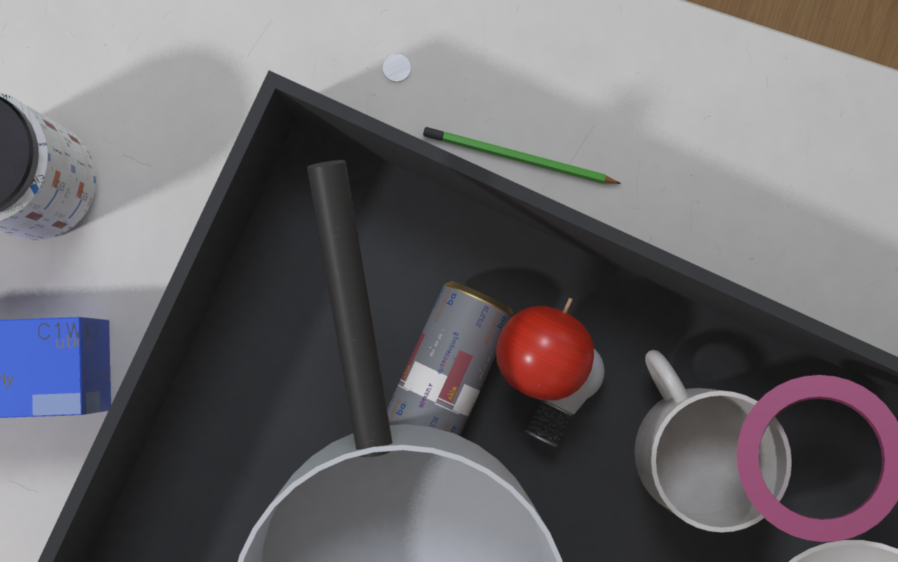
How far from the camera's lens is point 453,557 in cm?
90.5

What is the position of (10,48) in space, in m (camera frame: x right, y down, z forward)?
(-0.316, -0.167, 0.980)

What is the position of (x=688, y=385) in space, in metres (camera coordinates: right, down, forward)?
(0.170, 0.074, 0.963)

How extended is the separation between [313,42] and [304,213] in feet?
0.408

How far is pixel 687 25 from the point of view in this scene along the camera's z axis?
98.0 cm

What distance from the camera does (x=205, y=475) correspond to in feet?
3.148

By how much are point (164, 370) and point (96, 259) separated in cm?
11.3

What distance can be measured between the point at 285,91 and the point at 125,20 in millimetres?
193

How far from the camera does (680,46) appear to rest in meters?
0.979

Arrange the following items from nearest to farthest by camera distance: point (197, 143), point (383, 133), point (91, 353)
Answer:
point (383, 133) < point (91, 353) < point (197, 143)

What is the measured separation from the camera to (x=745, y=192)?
973 mm

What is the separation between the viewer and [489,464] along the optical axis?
829mm

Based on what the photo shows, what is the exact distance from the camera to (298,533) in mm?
902

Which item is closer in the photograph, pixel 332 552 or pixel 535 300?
pixel 332 552

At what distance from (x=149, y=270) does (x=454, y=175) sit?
0.797 feet

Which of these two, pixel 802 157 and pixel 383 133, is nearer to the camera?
pixel 383 133

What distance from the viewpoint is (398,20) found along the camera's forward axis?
98.0 centimetres
